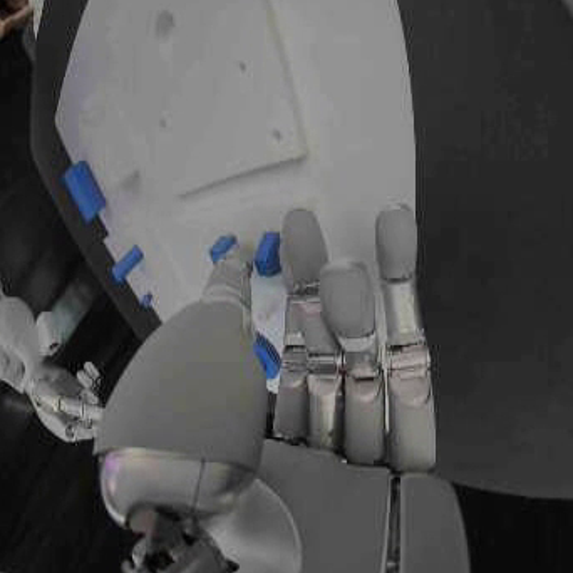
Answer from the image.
Along the optical axis, the point at column 441, row 436 lies beyond the point at column 272, row 243 by 52 mm.
The estimated depth of the point at column 240, row 196 from the camera is 137 mm.
Between the point at column 171, row 198 and the point at column 351, row 111, the lens is nearest to the point at column 351, row 111.
The depth at the point at column 436, row 163 is 78 mm.
The point at column 267, row 144 lies at roughly 103 mm from the camera.
The segment joining the point at column 267, row 144 and the point at column 171, row 198 has a length of 106 mm.
